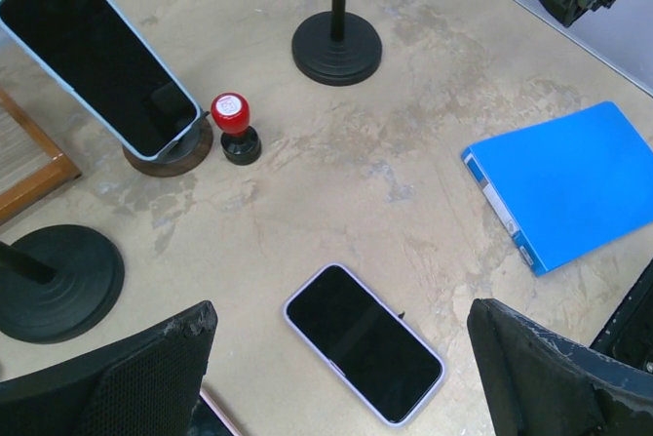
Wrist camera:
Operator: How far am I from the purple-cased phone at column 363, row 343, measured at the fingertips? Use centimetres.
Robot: 24.6 centimetres in a straight line.
